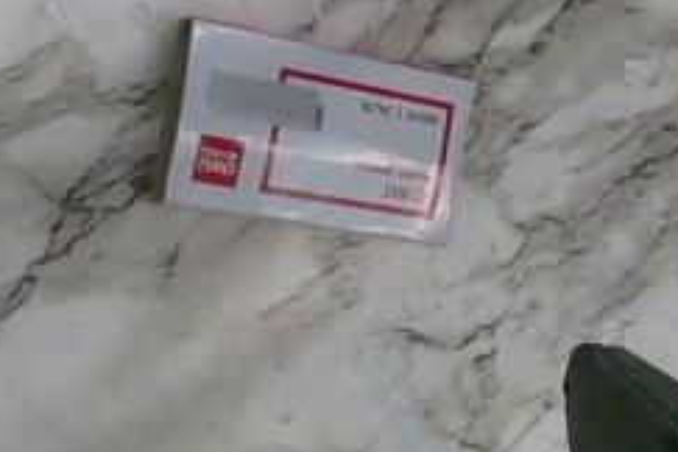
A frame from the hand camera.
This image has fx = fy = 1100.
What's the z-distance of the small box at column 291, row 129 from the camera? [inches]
The small box at column 291, row 129 is at a depth of 9.1in.
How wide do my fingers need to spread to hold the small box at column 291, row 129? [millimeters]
In reality, the small box at column 291, row 129 is 37mm wide.
